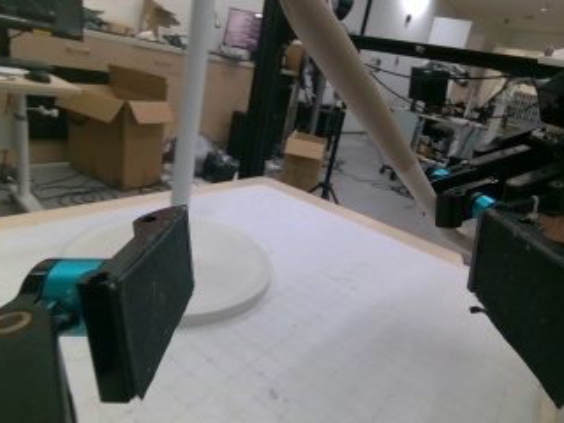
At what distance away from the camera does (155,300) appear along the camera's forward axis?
0.263ft

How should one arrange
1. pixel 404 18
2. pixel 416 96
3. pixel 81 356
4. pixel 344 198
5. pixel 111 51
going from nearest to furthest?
pixel 81 356 → pixel 111 51 → pixel 344 198 → pixel 416 96 → pixel 404 18

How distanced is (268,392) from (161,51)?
2.936 m

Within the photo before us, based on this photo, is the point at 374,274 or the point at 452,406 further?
the point at 374,274

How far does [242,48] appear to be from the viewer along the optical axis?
11.753ft

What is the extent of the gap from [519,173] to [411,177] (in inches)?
3.97

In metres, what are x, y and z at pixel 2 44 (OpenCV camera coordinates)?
(-1.210, -0.723, 1.687)

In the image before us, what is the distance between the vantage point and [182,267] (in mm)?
94

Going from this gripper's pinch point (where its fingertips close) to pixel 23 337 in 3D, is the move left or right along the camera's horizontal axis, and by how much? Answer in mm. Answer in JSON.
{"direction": "left", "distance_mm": 53}

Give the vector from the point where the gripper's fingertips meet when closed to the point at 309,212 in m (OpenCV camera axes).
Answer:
(0.033, -0.006, 0.528)

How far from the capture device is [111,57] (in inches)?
98.64

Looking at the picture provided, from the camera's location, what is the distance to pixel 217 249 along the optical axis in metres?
0.436

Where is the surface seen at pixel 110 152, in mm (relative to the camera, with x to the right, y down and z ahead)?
(-987, -340, 2228)

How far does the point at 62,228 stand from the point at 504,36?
198.10 inches

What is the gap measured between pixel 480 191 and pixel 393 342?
18.6 centimetres

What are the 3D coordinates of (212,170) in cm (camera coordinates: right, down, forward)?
(-46.2, -27.7, 257.7)

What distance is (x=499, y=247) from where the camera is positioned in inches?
3.47

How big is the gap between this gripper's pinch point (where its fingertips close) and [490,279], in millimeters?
44

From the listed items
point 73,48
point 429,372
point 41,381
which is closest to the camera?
point 41,381

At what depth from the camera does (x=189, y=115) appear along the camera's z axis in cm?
34.9

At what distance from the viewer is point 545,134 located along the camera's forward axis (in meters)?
0.247

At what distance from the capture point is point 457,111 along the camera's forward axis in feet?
13.017

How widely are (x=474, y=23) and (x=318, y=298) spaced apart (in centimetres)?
494.9

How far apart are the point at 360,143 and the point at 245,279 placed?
15.874 ft

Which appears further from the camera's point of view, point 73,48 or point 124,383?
point 73,48

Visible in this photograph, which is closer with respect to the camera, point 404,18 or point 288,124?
point 288,124

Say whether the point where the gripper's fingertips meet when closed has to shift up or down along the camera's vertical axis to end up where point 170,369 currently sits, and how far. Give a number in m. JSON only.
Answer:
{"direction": "down", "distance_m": 0.107}
